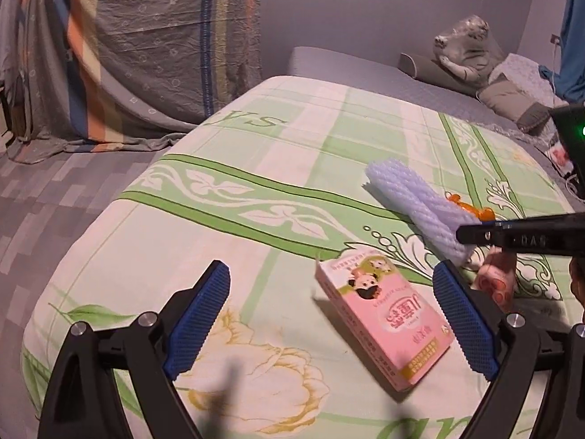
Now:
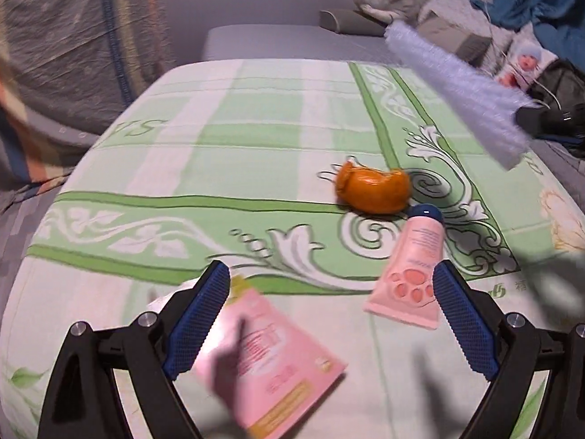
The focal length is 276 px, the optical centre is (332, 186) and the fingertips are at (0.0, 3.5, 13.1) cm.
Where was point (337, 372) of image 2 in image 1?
[453, 339]
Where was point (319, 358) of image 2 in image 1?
[443, 326]
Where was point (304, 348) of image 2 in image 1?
[434, 317]
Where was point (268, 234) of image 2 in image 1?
[393, 236]
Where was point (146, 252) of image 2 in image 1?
[283, 227]
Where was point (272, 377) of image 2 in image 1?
[417, 332]
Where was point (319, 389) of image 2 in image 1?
[441, 349]
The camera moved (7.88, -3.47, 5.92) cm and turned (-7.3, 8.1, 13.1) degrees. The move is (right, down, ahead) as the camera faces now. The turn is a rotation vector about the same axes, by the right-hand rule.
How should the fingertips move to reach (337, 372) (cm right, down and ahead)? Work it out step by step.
In image 1: (453, 339)
Lens distortion: noticeable, but triangulation still works here
With the camera's turn undone = (453, 339) rotated by (7.3, -8.1, -13.1) degrees = (428, 266)
Parallax in y = 266 - 372 = -106 px
Pixels from centre = 266 - 186 = 80 px
Depth = (focal length * move down - pixels from centre * move ahead) / parallax = (276 * (-3.47) - 80 * 5.92) / (-106) = (-957.72 - 473.6) / (-106) = -1431.32 / (-106) = 13.5 cm
Right of the camera ≈ 0.3 cm
Down from the camera ≈ 10.9 cm
From the fingertips = (right, down, depth) - fingertips = (0.3, 10.9, 13.5) - (0.0, 3.5, 13.1) = (0.3, 7.4, 0.4) cm
Would closing now pinch that exact spot? no
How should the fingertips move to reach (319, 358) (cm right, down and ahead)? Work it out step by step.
In image 1: (443, 326)
Lens distortion: noticeable, but triangulation still works here
With the camera's turn undone = (443, 326) rotated by (7.3, -8.1, -13.1) degrees = (418, 258)
Parallax in y = 258 - 358 = -100 px
Pixels from centre = 258 - 186 = 72 px
Depth = (focal length * move down - pixels from centre * move ahead) / parallax = (276 * (-3.47) - 72 * 5.92) / (-100) = (-957.72 - 426.24) / (-100) = -1383.96 / (-100) = 13.8 cm
Right of the camera ≈ -0.8 cm
Down from the camera ≈ 10.0 cm
From the fingertips = (right, down, depth) - fingertips = (-0.8, 10.0, 13.8) - (0.0, 3.5, 13.1) = (-0.8, 6.5, 0.7) cm
Would closing now pinch that exact spot? no
